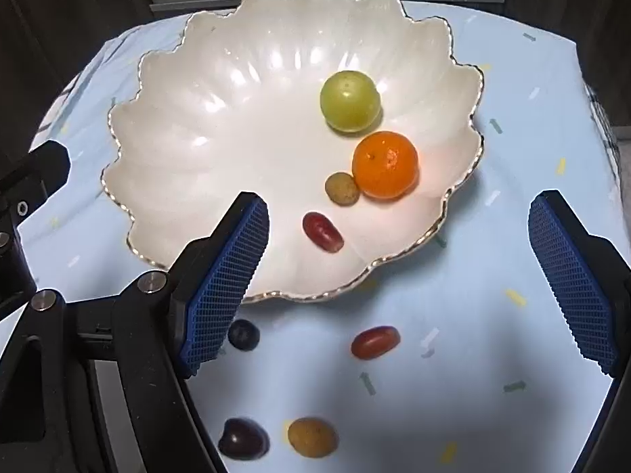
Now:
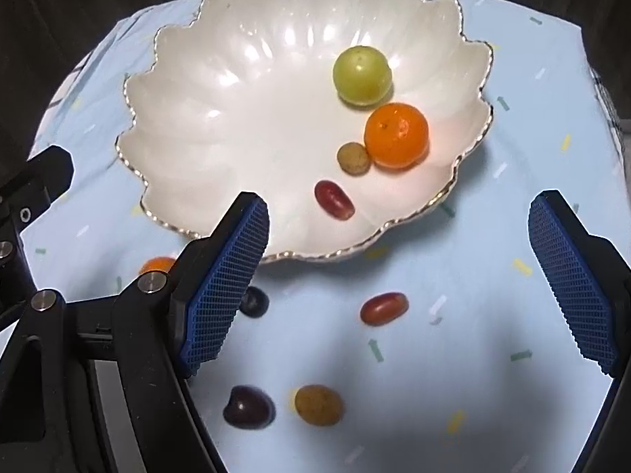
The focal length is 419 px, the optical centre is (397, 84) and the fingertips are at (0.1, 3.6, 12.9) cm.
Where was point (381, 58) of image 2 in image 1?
[369, 83]
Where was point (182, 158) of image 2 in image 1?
[168, 188]
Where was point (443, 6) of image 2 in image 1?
[433, 27]
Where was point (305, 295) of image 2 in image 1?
[295, 328]
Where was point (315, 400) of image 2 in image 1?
[308, 434]
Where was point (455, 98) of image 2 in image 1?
[445, 124]
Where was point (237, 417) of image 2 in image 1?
[231, 449]
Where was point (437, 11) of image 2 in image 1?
[426, 32]
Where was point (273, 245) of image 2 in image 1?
[262, 279]
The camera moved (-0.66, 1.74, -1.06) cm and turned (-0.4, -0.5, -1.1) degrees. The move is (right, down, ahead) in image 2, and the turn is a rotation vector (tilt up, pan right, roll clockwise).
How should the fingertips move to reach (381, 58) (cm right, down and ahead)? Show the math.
Same point in image 1: (369, 83)
Lens distortion: small
Corrected for the turn = (369, 83) rotated by (0.4, 0.5, 1.1) degrees = (373, 80)
Shift in y = 80 - 58 = 22 px
Pixels from centre = 80 - 84 = -4 px
Depth = (focal length · move down - pixels from centre · move ahead) / shift = (419 · 1.74 - (-4) · (-1.06)) / 22 = (729.06 - 4.24) / 22 = 724.82 / 22 = 32.9 cm
Right of the camera = (x - centre x) · depth / focal length = (381 - 397) · 32.9 / 419 = -1.3 cm
Down from the camera = (y - centre y) · depth / focal length = (58 - 84) · 32.9 / 419 = -2.0 cm
Offset = (right, down, depth) - fingertips = (-1.3, -2.0, 32.9) - (0.1, 3.6, 12.9) = (-1.4, -5.6, 20.0) cm
Between the fingers? no
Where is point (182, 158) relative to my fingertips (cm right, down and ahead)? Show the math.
Same point in image 1: (168, 188)
Lens distortion: too large to triangulate
Depth ≈ 29.3 cm
Right of the camera ≈ -16.9 cm
Down from the camera ≈ 5.8 cm
Offset = (right, down, depth) - fingertips = (-16.9, 5.8, 29.3) - (0.1, 3.6, 12.9) = (-17.0, 2.2, 16.4) cm
Between the fingers? no
